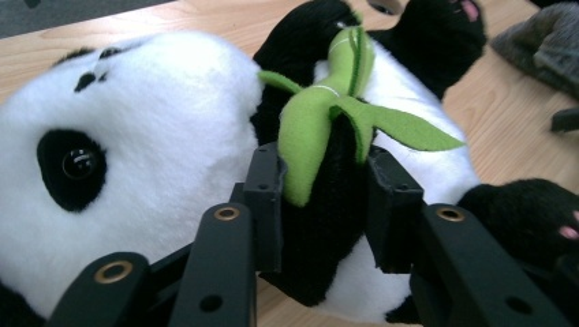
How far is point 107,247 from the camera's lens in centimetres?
9.9

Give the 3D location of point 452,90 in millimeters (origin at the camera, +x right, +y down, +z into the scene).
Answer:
(168, -76, 303)

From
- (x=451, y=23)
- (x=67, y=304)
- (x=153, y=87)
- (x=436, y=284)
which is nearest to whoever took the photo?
(x=67, y=304)

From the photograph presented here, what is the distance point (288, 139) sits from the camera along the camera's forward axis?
0.337 ft

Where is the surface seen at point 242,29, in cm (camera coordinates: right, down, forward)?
(-4.5, -12.8, 28.1)

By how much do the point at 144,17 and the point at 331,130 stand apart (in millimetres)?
240

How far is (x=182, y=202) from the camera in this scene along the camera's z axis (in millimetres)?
104

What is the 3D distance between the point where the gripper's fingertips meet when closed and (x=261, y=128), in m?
0.029

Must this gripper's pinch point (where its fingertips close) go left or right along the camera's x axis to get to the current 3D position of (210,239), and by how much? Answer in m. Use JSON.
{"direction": "left", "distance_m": 0.026}

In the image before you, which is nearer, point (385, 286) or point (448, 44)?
point (385, 286)

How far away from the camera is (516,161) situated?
0.888 ft

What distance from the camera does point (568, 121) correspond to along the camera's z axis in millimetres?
286

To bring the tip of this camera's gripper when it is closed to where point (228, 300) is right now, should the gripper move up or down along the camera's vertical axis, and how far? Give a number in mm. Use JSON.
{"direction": "down", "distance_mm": 20}

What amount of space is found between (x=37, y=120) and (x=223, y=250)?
89 mm

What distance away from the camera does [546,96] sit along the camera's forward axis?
335mm

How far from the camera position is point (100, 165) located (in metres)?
0.104

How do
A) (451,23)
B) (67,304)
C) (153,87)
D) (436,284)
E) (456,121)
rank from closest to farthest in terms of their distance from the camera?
(67,304) → (436,284) → (153,87) → (451,23) → (456,121)

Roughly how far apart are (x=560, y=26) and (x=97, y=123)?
1.268ft

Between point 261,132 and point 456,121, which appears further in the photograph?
point 456,121

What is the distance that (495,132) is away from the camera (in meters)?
0.284

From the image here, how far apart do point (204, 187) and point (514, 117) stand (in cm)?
33.1

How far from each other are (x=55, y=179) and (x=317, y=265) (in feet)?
0.319

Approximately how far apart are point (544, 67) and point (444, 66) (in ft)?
0.940

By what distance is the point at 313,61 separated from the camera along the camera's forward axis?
13.6 cm

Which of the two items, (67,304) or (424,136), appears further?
(424,136)

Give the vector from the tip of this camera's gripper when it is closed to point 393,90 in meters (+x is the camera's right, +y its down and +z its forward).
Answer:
(0.036, -0.034, 0.017)

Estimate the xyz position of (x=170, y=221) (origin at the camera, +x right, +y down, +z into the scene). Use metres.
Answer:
(-0.041, 0.020, 0.102)
